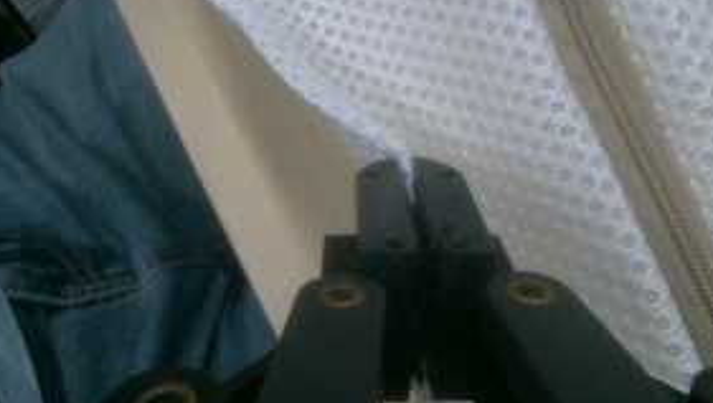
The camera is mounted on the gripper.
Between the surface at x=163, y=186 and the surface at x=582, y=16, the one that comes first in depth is the surface at x=582, y=16.
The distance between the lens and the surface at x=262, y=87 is 20.0 cm.
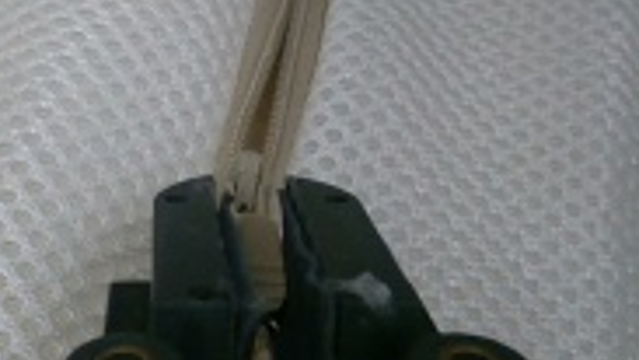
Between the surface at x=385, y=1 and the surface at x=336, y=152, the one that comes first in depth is the surface at x=336, y=152.
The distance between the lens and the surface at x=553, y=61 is 15.3 cm.
